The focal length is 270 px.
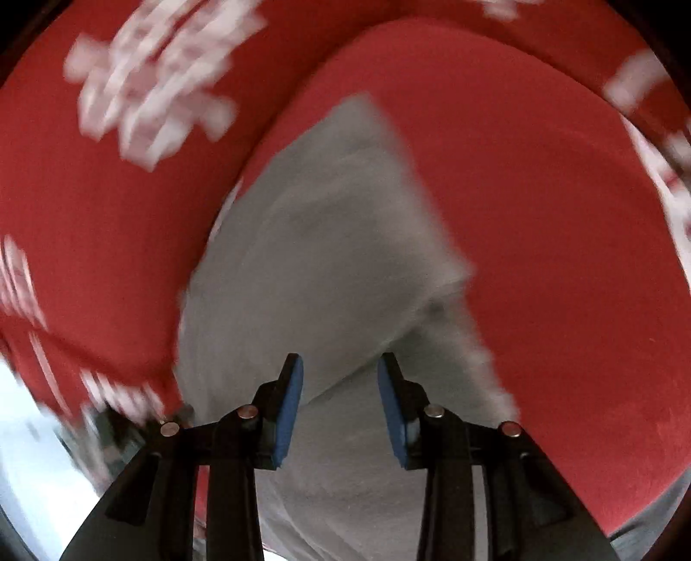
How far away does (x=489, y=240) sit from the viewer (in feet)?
0.372

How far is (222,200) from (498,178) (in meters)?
0.307

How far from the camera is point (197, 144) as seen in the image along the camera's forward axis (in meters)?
0.222

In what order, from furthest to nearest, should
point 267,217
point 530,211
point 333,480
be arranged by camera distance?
point 267,217, point 333,480, point 530,211

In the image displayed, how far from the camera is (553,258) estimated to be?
0.094 metres

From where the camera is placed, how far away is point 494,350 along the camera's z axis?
0.366 ft

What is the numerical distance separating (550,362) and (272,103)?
334 mm

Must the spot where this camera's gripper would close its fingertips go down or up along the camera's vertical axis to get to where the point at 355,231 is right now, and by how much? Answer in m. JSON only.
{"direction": "up", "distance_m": 0.076}

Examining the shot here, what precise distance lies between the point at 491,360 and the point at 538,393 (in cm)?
3.2

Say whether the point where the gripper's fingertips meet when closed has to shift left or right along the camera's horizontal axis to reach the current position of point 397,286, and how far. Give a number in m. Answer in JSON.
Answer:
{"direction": "right", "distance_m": 0.030}

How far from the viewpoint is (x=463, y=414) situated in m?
0.116

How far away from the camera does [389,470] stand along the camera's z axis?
14.0 cm

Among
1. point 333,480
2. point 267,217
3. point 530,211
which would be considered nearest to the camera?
point 530,211

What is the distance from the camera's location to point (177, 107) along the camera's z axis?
17.6cm

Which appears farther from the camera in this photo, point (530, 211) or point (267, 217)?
point (267, 217)

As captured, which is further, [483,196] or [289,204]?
[289,204]

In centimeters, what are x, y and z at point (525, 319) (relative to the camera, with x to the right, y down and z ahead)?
(8.7, 1.2, 10.2)

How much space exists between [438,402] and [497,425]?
0.035 m

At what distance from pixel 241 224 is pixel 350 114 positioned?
16.4 cm

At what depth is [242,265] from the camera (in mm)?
261

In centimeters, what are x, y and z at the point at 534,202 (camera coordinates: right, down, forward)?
(9.4, -4.4, 9.7)

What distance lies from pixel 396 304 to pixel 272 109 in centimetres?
26.0

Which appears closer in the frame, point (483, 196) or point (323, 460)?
point (483, 196)

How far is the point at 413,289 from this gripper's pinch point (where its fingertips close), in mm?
55

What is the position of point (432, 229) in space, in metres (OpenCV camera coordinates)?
(0.048, -0.034, 0.132)

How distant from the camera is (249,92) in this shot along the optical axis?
0.680 feet

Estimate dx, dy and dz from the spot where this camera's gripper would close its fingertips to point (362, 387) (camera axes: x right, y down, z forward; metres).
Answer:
(0.012, 0.022, 0.029)
